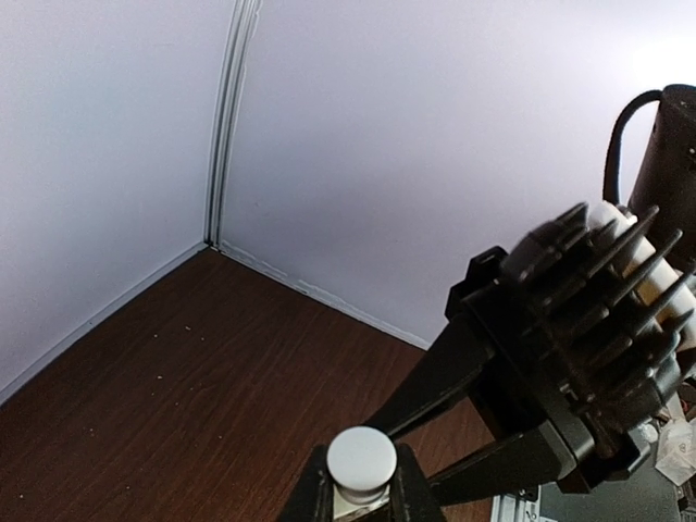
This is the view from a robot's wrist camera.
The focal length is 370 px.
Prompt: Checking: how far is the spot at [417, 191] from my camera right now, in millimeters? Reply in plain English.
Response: The spot at [417, 191] has a depth from the camera of 619 millimeters.

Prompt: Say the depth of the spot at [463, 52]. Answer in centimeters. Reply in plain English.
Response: In this image, the depth of the spot at [463, 52] is roughly 48.7 centimeters.

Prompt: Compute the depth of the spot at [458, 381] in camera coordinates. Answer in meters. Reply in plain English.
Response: In this image, the depth of the spot at [458, 381] is roughly 0.111 meters.

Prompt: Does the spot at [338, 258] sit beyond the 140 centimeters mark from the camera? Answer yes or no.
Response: No

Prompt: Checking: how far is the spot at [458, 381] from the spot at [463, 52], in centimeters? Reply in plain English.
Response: In the real scene, the spot at [458, 381] and the spot at [463, 52] are separated by 54.9 centimeters, point to point.

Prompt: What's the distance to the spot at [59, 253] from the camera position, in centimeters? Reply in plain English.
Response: The spot at [59, 253] appears at a camera distance of 42.8 centimeters.

